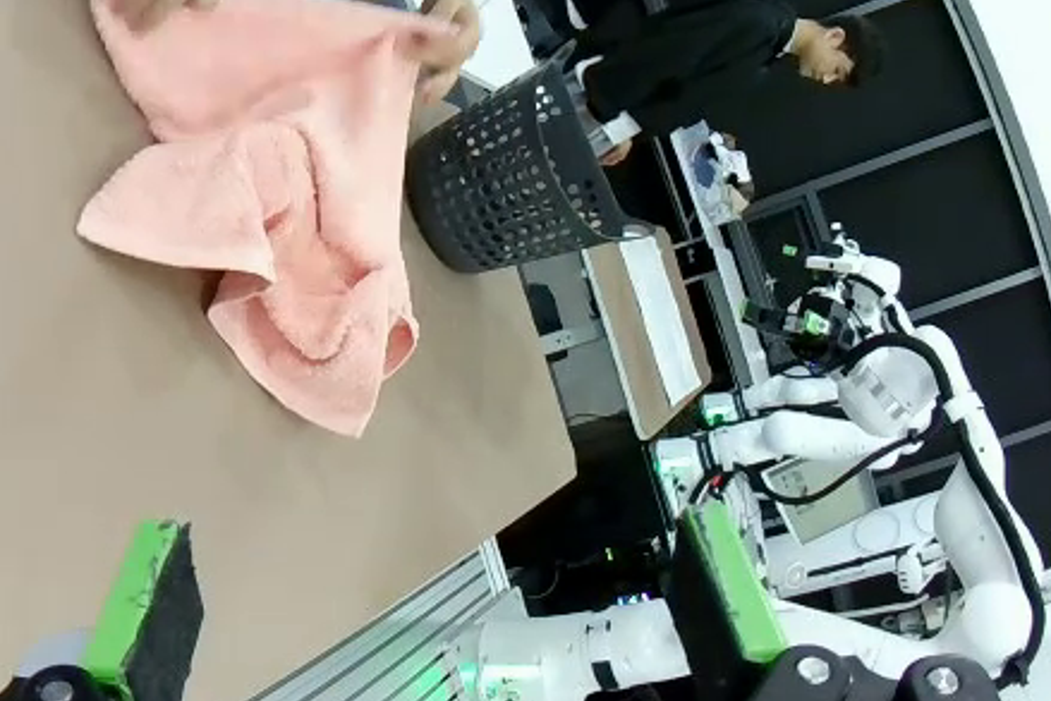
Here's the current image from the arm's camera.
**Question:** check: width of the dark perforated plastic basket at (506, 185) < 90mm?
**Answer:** nope

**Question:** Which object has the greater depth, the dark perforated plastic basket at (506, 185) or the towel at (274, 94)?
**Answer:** It would be the dark perforated plastic basket.

